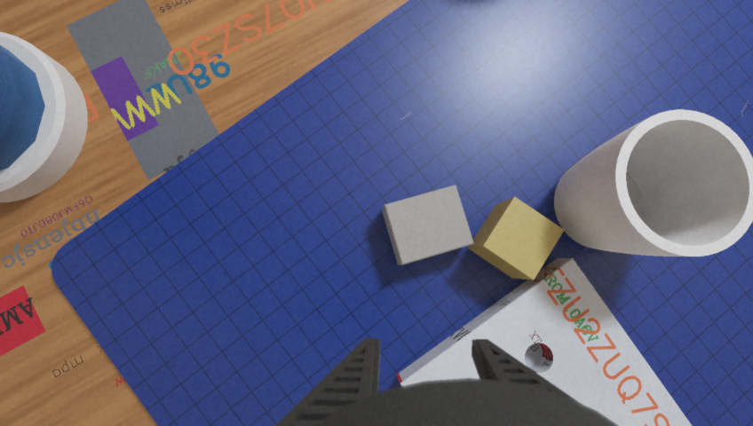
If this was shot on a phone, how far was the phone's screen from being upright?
83°
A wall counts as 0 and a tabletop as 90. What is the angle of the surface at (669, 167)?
5°
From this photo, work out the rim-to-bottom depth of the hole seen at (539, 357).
13 mm
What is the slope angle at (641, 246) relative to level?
88°
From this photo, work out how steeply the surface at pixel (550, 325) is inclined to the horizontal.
0°
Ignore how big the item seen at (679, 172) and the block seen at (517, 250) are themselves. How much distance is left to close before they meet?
10 mm
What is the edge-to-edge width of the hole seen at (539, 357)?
15 mm
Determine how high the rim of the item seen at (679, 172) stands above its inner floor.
64 mm
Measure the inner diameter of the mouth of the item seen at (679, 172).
55 mm
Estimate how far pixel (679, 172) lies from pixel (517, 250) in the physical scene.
93 mm
